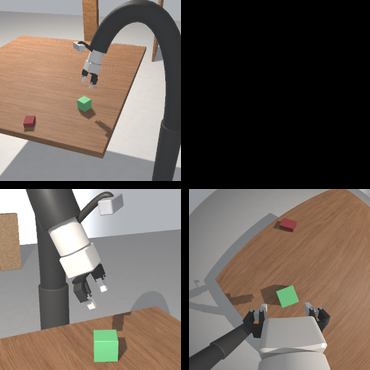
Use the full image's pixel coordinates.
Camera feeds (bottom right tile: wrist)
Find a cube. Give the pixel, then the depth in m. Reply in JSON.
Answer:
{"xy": [287, 296], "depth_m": 0.230}

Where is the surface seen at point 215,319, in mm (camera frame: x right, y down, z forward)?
(-971, 612, 1102)

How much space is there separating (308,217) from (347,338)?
1.613 ft

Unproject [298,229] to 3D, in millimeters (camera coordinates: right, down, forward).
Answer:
(70, -181, 304)

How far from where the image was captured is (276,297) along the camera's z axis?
27.7 cm

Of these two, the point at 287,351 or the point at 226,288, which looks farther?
the point at 226,288

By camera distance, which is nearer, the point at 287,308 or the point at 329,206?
the point at 287,308

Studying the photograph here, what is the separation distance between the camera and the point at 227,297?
0.292 m

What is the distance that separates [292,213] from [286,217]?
1.39 inches

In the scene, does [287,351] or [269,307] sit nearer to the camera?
[287,351]

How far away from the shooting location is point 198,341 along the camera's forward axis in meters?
1.071

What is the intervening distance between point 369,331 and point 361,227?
1.585 ft

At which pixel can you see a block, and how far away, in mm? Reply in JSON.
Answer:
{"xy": [288, 225], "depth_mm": 287}

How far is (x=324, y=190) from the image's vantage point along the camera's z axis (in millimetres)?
1315

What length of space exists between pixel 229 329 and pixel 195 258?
1.519 metres

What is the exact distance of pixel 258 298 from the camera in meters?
0.282

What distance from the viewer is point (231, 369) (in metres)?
0.950

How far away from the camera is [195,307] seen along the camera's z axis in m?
1.168

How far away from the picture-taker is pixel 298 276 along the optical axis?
11.05 inches
